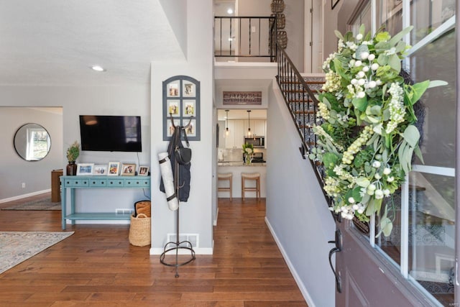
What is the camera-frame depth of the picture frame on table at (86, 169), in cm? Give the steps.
Edge pixels: (76, 169), (93, 169)
Real size across the view: about 28.3 cm
Size in pixels = 93 - 76 = 17 px
Focal length: about 230 px
Depth = focal length * real size / size in pixels = 230 * 28.3 / 17 = 382.9 cm
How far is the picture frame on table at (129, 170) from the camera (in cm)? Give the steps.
Edge pixels: (121, 169), (135, 169)
Real size across the view: about 25.8 cm
Size in pixels = 135 - 121 = 14 px
Depth = focal length * real size / size in pixels = 230 * 25.8 / 14 = 423.9 cm
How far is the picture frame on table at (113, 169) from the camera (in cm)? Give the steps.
Edge pixels: (113, 161), (113, 175)
Real size across the view: about 24.4 cm
Size in pixels = 175 - 161 = 14 px
Depth = focal length * real size / size in pixels = 230 * 24.4 / 14 = 400.9 cm
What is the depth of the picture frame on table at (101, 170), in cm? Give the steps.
Edge pixels: (93, 169), (107, 169)
Real size across the view: about 24.9 cm
Size in pixels = 107 - 93 = 14 px
Depth = focal length * real size / size in pixels = 230 * 24.9 / 14 = 409.1 cm
